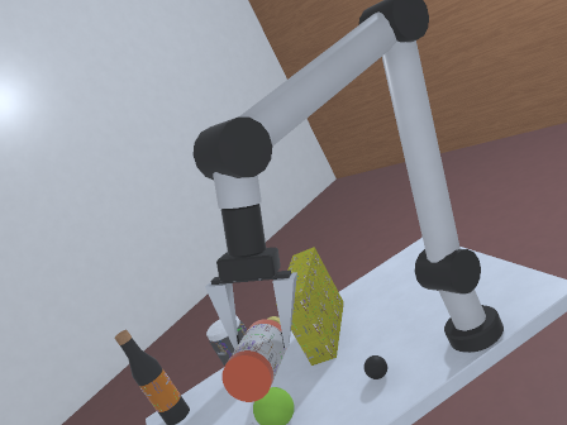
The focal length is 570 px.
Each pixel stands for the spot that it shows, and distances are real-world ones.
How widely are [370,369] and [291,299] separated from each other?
340 mm

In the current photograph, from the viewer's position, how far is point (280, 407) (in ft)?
3.26

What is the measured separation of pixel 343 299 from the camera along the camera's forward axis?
4.482ft

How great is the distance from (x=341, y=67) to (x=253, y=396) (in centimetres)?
45.5

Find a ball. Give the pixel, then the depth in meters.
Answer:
(375, 367), 0.994 meters

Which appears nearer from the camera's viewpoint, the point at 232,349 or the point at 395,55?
the point at 395,55

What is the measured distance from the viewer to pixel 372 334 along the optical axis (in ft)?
3.81

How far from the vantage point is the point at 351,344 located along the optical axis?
3.821ft

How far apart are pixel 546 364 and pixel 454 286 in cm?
102.3

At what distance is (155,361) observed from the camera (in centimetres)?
120.5

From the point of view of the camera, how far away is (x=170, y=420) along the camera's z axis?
1213 millimetres

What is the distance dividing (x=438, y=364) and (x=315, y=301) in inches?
11.49

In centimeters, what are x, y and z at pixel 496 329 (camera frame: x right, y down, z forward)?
(36.0, 19.8, 94.5)

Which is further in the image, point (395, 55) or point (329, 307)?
point (329, 307)

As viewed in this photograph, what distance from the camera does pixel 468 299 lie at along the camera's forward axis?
37.01 inches

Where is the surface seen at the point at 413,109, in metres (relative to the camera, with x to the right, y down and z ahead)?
(0.201, -0.159, 0.888)

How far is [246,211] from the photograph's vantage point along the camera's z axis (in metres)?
0.72

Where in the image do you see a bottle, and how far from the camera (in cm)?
(153, 381), 118.8 cm
